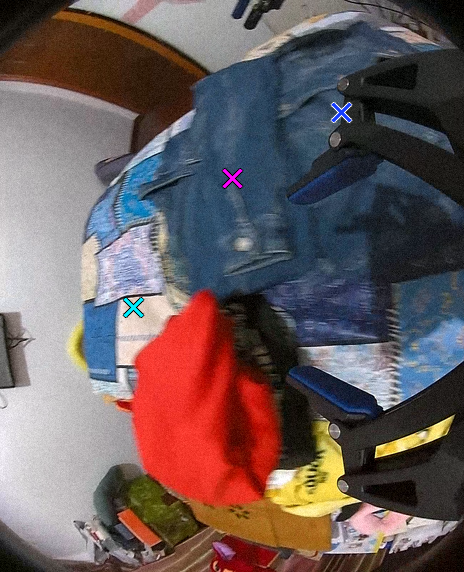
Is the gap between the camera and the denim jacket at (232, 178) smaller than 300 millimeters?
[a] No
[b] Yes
b

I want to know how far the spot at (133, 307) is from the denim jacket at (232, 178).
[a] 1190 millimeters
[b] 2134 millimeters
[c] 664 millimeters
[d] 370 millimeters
d

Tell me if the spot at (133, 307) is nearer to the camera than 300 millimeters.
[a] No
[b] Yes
a

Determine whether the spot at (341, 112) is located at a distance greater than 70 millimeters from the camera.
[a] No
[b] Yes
b

